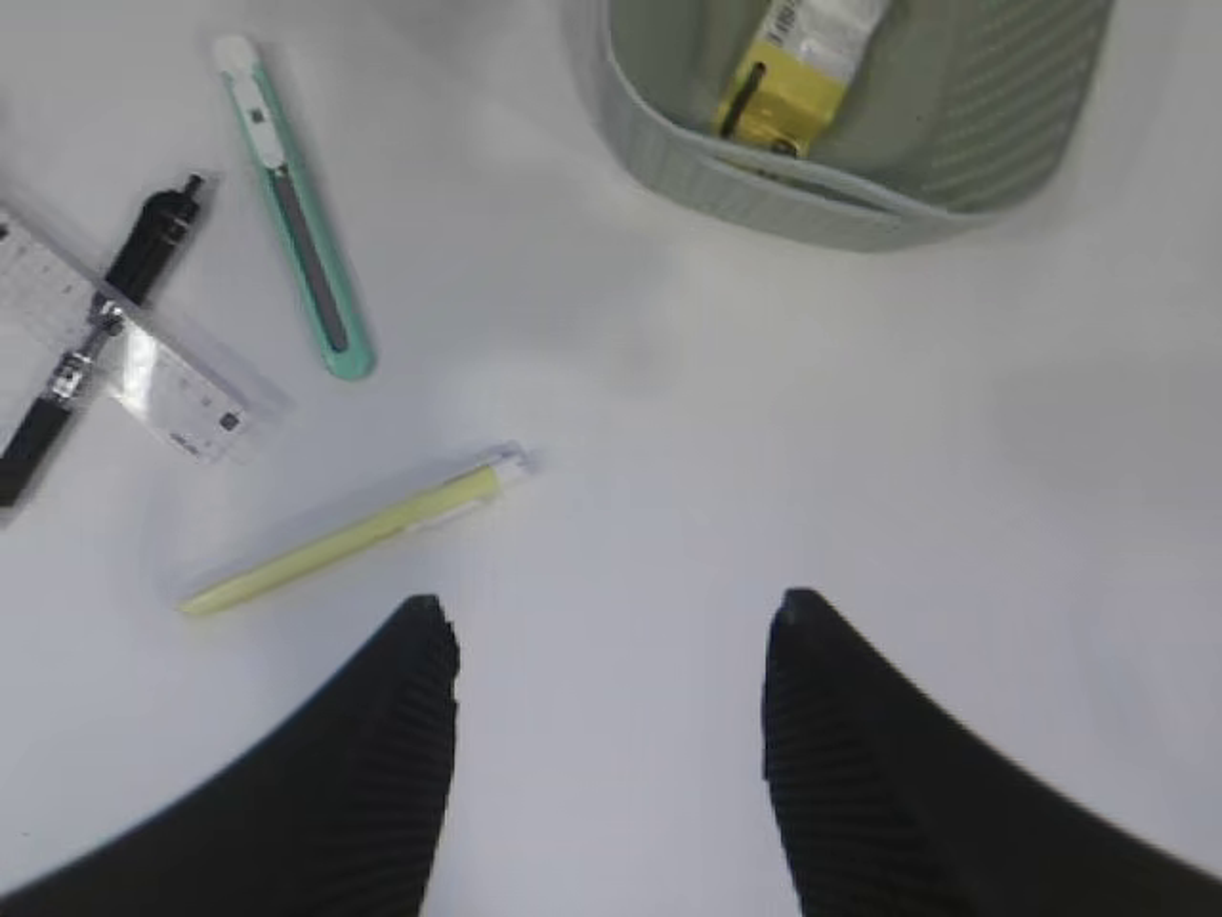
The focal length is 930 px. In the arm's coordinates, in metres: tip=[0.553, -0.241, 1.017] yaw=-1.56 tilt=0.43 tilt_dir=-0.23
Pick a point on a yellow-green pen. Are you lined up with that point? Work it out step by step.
Yellow-green pen: pixel (354, 535)
Where the gripper would land: (529, 485)
Gap right in the picture ≈ -0.061 m
Gap up in the picture ≈ -0.015 m
Picture right, in the arm's axes = (cos(yaw), sin(yaw)) = (cos(-1.56), sin(-1.56)) = (0.011, -1.000)
Picture up, in the arm's axes = (-sin(yaw), cos(yaw)) = (1.000, 0.011)
Move = gap right × picture right + gap up × picture up = -0.061 × (0.011, -1.000) + (-0.015) × (1.000, 0.011) = (-0.016, 0.061) m
Target = tip + move = (0.553, -0.241) + (-0.016, 0.061) = (0.537, -0.180) m
Distance to move = √((-0.016)² + 0.061²) = 0.063 m
Lined up (within 0.02 m)? 0.063 ≥ 0.02, so no
